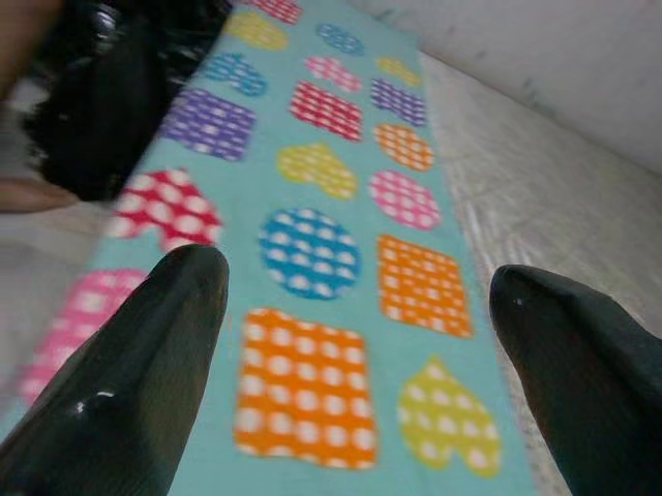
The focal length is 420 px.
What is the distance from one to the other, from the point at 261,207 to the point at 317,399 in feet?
0.80

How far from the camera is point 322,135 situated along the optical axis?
68.6cm

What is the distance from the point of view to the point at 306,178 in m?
0.60

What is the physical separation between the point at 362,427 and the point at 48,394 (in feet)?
1.22

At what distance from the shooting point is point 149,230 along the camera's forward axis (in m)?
0.42

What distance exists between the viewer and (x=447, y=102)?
3.433 feet

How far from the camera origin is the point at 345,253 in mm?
532

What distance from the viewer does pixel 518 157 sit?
3.335 feet

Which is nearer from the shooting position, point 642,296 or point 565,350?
point 565,350

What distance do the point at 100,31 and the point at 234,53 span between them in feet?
1.39

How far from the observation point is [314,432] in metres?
0.37

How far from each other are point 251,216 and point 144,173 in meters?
0.13

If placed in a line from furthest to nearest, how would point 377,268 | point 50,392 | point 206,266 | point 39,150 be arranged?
1. point 39,150
2. point 377,268
3. point 206,266
4. point 50,392

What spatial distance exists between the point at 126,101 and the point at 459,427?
0.75 m

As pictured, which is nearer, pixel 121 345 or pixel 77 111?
pixel 121 345

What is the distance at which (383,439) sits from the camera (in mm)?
391

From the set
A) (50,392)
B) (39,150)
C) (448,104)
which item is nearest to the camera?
(50,392)

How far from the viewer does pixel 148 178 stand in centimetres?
46.7

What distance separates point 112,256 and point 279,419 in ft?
0.70

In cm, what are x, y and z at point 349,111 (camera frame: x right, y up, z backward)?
(2.5, 25.0, -78.1)

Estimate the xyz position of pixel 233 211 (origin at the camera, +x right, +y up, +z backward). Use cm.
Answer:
(-12.0, 4.1, -49.6)

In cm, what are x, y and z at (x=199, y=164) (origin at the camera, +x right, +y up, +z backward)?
(-16.9, 10.1, -52.3)

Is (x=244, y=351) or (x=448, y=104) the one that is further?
(x=448, y=104)
